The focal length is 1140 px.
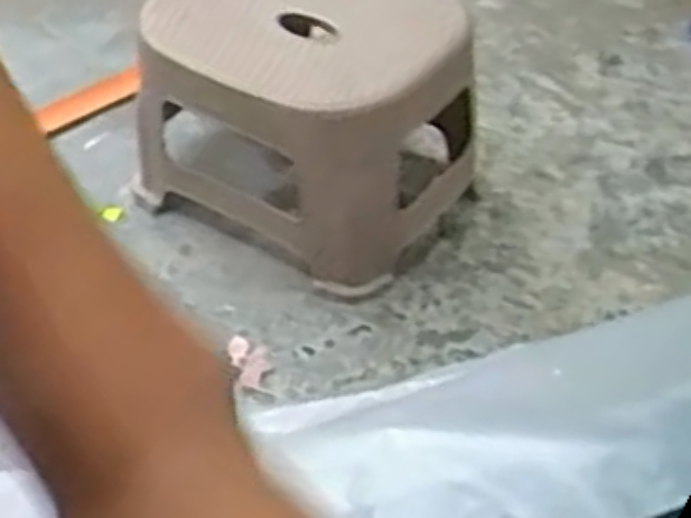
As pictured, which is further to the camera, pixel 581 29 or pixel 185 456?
pixel 581 29

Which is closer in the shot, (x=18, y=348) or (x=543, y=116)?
(x=18, y=348)

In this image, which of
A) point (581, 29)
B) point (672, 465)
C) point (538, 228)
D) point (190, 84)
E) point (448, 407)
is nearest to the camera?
point (672, 465)

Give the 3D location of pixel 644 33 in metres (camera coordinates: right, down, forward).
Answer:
(0.348, -0.262, 1.310)

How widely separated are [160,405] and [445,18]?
0.78 meters

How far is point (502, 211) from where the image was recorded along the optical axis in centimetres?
105.8

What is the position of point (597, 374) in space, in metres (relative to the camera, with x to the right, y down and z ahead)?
(0.135, 0.062, 0.613)

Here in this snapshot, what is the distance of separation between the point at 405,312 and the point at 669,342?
33.9cm

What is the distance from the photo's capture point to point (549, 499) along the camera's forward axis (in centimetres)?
52.0

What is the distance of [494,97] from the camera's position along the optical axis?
1.20 m

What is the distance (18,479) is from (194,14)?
43.2cm

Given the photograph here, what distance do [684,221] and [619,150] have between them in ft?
0.37

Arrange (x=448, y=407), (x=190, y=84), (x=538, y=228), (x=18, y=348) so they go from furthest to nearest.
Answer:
1. (x=538, y=228)
2. (x=190, y=84)
3. (x=448, y=407)
4. (x=18, y=348)

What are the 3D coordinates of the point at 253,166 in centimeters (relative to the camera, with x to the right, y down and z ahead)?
(-9.0, -9.1, 111.3)

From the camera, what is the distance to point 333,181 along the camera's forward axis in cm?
91.0

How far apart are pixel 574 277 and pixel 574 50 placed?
37.8 cm

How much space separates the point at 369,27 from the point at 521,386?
1.487 feet

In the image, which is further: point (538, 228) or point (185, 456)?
point (538, 228)

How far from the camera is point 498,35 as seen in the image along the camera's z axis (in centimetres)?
128.3

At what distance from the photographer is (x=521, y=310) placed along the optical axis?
969mm

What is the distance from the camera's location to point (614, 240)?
103.0 cm

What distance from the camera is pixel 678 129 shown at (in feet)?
3.82

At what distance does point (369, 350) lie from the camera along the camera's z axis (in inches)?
36.80
